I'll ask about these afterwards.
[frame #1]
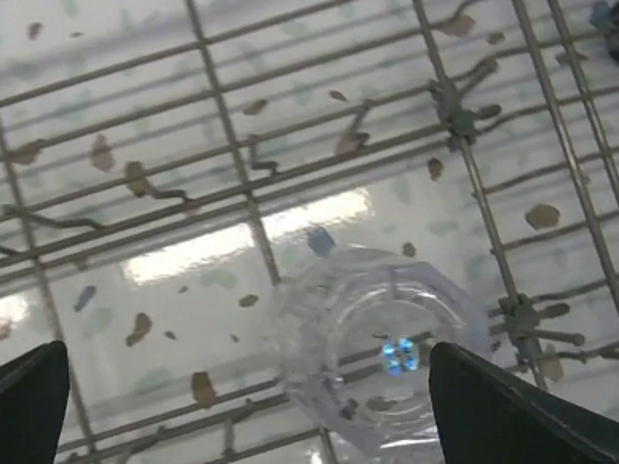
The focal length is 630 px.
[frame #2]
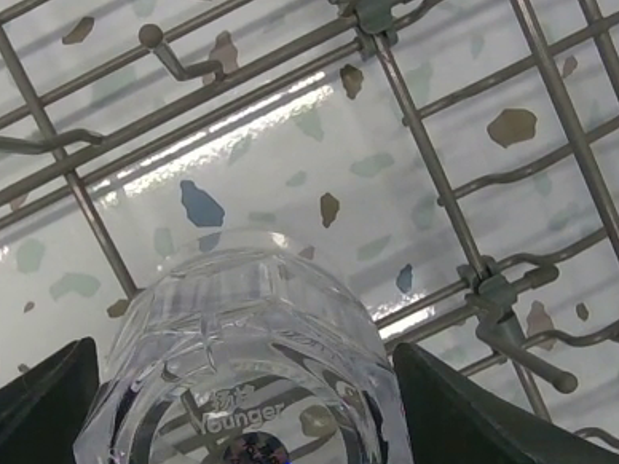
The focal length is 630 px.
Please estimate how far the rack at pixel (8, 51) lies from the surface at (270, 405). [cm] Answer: 17.6cm
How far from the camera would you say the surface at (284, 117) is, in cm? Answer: 24.2cm
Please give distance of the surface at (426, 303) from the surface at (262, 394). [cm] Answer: 14.5cm
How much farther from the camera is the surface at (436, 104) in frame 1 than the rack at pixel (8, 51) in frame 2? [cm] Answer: 13.3cm
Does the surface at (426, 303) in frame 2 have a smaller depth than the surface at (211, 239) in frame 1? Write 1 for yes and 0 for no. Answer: 1
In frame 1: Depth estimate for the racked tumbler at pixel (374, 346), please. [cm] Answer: 21.3cm
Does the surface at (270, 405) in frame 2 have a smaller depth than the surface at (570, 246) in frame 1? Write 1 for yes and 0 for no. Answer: 1
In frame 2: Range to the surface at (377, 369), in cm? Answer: 12.0cm
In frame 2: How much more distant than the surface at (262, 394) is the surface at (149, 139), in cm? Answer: 11.9cm
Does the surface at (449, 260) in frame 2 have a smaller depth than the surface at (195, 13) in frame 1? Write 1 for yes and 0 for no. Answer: 1
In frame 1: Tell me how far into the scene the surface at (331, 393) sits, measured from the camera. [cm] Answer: 20.9cm
